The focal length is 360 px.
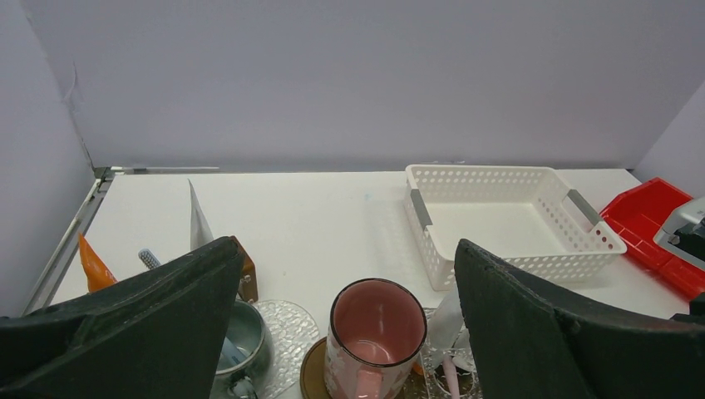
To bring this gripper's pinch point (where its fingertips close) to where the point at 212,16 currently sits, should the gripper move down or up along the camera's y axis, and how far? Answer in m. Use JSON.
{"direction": "up", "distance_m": 0.285}

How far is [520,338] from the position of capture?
87mm

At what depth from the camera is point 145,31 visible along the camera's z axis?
51.2 centimetres

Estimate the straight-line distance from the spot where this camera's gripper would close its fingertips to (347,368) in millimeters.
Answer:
198

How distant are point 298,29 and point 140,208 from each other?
377 mm

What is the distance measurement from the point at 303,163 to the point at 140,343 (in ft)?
2.115

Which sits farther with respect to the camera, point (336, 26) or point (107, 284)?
point (336, 26)

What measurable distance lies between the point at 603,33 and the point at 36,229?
3.121 ft

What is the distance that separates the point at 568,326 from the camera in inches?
2.63

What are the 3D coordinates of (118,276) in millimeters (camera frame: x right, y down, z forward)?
(-321, 98, 479)

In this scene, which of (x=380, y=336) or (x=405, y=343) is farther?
(x=380, y=336)

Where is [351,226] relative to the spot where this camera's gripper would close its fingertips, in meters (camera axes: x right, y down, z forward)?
(-0.006, 0.022, 0.456)

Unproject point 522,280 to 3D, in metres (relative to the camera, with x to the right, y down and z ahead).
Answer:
(0.044, 0.020, 0.095)

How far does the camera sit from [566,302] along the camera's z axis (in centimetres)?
8.1

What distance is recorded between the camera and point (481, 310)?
0.377ft

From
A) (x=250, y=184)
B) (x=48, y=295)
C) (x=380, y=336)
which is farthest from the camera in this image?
(x=250, y=184)

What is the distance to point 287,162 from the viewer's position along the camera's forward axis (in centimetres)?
70.9

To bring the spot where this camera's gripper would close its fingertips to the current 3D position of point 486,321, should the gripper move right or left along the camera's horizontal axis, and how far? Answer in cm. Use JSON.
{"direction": "right", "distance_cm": 4.4}

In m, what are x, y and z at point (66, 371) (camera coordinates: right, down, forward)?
(-0.051, 0.029, 0.062)

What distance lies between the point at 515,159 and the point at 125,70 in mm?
758

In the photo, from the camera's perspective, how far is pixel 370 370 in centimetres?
28.9

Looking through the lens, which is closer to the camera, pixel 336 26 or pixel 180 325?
pixel 180 325

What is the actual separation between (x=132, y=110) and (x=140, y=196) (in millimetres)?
141

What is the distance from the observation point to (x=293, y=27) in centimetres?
54.1

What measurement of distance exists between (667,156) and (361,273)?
0.789 metres

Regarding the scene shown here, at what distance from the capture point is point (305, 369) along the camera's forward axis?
393 millimetres

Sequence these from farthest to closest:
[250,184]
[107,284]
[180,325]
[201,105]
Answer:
[250,184], [201,105], [107,284], [180,325]
